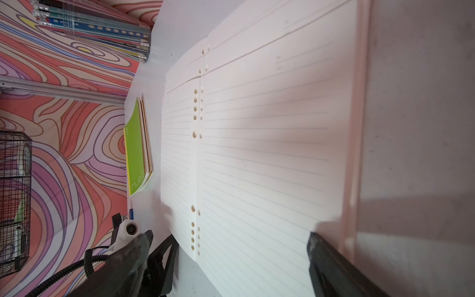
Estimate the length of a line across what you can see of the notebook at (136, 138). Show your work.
True size ≈ 23.5 cm
Endpoints: (134, 105), (141, 190)
Apparent size = √((141 - 134)² + (190 - 105)²) = 85 px
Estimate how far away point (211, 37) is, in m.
0.190
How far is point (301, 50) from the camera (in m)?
0.105
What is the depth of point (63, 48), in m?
0.484
